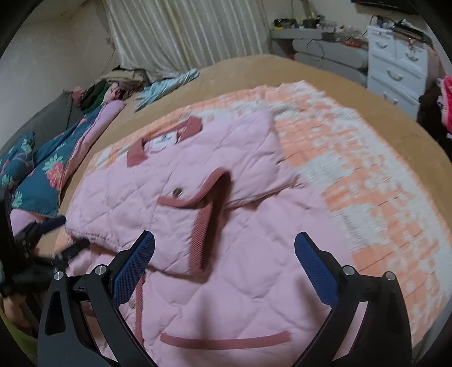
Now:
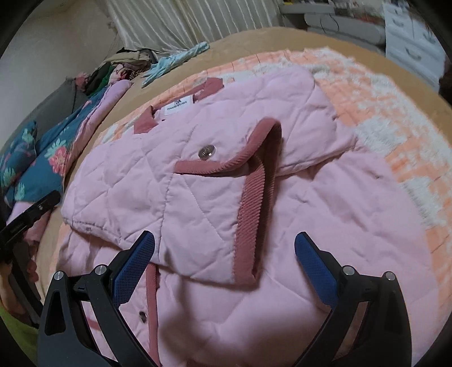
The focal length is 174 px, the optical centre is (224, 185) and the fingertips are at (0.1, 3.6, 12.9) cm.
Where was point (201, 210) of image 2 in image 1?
[172, 229]
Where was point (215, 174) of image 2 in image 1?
[181, 207]
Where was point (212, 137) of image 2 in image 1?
[181, 182]
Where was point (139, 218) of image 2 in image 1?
[133, 232]
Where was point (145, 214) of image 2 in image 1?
[137, 230]
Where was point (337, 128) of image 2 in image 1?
[279, 171]
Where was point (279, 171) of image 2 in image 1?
[228, 205]
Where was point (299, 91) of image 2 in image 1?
[254, 140]
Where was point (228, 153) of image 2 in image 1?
[189, 195]
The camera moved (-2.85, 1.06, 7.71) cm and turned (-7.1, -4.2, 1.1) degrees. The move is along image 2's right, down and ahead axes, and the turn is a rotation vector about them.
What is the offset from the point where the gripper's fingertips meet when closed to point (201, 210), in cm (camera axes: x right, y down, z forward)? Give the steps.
Same point in image 1: (172, 229)
Lens distortion: too large to triangulate
Estimated depth ≈ 12.8 cm
Right of the camera = (x - centre x) × depth / focal length = (201 - 224) × 12.8 / 174 = -1.7 cm
Down from the camera = (y - centre y) × depth / focal length = (210 - 185) × 12.8 / 174 = 1.8 cm
Offset = (right, down, depth) - fingertips = (-1.7, 1.8, 12.8) - (0.1, 3.6, 12.9) = (-1.8, -1.8, -0.1) cm
Between the fingers? maybe
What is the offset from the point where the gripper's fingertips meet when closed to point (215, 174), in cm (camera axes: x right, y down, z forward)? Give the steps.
Same point in image 1: (181, 207)
Lens distortion: too large to triangulate
Estimated depth ≈ 13.4 cm
Right of the camera = (x - centre x) × depth / focal length = (215 - 224) × 13.4 / 174 = -0.7 cm
Down from the camera = (y - centre y) × depth / focal length = (174 - 185) × 13.4 / 174 = -0.8 cm
Offset = (right, down, depth) - fingertips = (-0.7, -0.8, 13.4) - (0.1, 3.6, 12.9) = (-0.8, -4.4, 0.5) cm
Between the fingers? no
